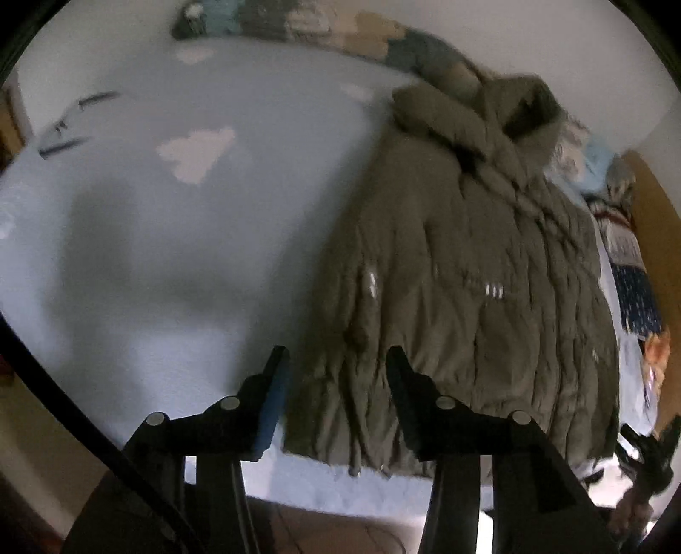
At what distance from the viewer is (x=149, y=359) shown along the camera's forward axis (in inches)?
6.09

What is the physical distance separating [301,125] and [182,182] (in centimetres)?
16.9

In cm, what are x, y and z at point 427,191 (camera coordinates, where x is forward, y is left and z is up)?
(23.8, -8.7, 9.2)

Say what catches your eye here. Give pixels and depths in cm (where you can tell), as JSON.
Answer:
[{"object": "pale blue blanket", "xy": [192, 235], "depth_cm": 20.1}, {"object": "patchwork quilt", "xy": [634, 277]}, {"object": "olive-green hooded puffer jacket", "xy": [468, 277], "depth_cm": 21.1}]

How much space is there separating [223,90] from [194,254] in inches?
11.67

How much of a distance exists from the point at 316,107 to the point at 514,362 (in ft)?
1.314

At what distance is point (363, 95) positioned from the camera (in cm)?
37.2

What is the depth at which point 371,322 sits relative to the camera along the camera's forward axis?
0.544 ft

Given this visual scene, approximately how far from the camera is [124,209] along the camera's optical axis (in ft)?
0.617

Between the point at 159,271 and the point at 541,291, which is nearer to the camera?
the point at 159,271

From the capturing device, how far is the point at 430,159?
10.36 inches

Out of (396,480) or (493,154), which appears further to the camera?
(493,154)

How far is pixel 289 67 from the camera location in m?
0.367

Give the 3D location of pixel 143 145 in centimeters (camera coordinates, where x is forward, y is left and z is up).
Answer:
(22.0, 24.2, 17.2)

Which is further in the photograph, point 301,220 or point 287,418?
point 301,220

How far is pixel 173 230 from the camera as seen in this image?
19.7 centimetres

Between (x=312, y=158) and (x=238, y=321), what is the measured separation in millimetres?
194

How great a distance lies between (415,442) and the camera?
2.67 inches
